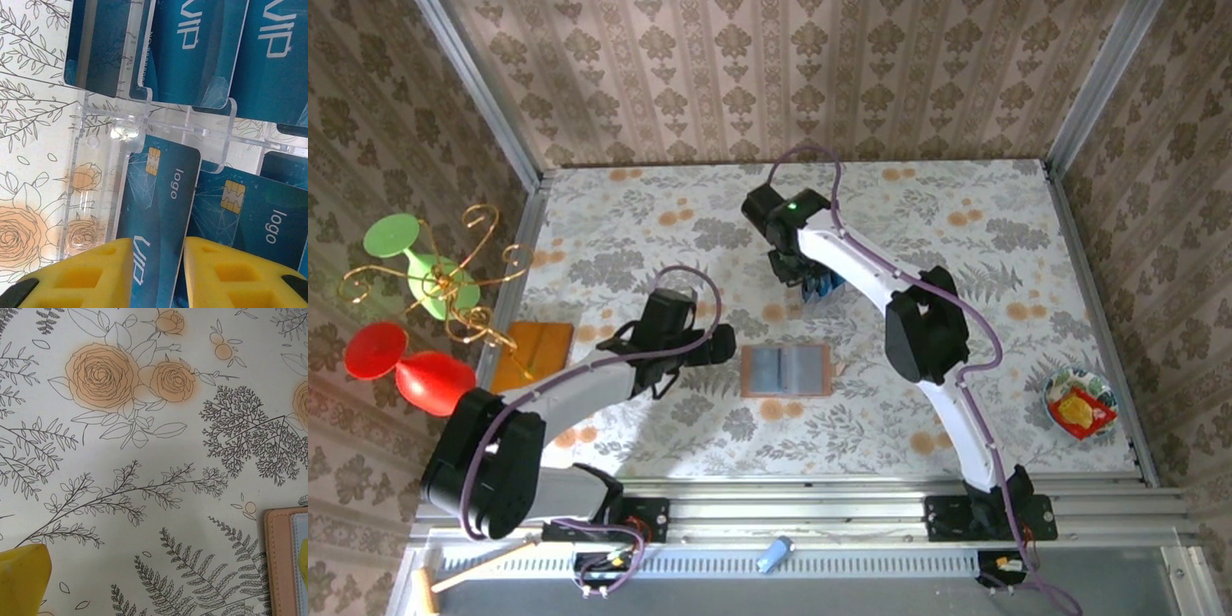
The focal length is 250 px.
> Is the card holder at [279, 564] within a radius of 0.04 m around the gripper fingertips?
Nope.
